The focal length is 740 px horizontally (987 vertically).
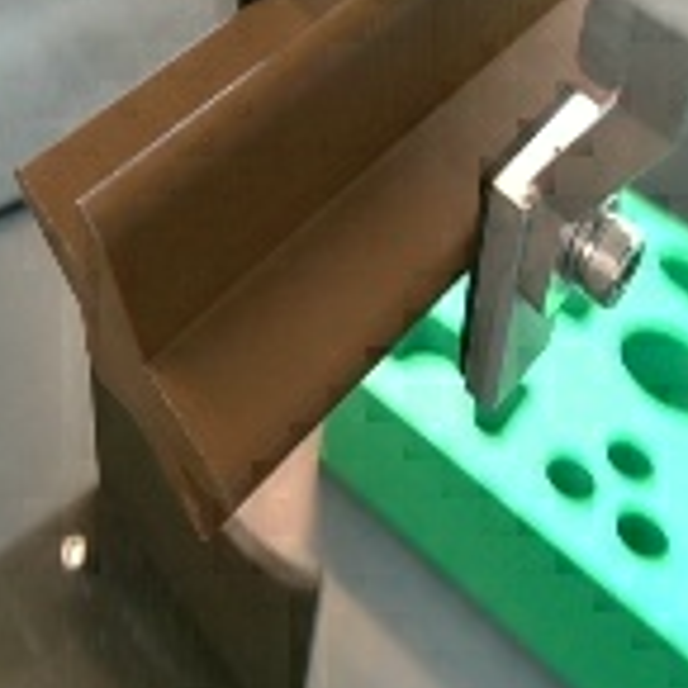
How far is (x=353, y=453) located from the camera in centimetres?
33.6

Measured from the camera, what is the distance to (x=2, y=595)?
10.92 inches

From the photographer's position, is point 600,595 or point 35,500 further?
point 35,500

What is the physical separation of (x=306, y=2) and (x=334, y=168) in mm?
25

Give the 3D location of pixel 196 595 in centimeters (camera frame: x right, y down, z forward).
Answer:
(-5.5, 7.1, 27.5)

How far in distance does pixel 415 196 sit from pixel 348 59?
0.02 m

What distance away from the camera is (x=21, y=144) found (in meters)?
0.43

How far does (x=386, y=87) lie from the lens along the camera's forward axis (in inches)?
5.38

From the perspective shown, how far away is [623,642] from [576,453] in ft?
0.20

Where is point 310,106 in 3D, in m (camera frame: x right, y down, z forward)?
(-0.006, -0.030, 0.127)

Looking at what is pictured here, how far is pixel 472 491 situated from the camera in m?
0.30

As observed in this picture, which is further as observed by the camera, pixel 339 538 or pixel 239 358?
pixel 339 538

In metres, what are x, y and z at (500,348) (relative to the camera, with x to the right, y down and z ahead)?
(0.028, 0.001, 0.131)

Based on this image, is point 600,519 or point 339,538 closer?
point 600,519

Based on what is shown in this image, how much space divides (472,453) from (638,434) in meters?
0.08

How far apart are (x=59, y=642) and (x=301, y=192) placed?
0.20m

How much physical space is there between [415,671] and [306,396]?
19.9 centimetres

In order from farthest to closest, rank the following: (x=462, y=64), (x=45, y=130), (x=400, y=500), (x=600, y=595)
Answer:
1. (x=45, y=130)
2. (x=400, y=500)
3. (x=600, y=595)
4. (x=462, y=64)

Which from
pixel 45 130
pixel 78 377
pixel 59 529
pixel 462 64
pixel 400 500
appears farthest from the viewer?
pixel 45 130

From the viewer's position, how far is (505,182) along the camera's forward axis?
118 mm

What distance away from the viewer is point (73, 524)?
301 mm

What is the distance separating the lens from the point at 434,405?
12.35 inches

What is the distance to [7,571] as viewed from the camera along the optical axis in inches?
11.16
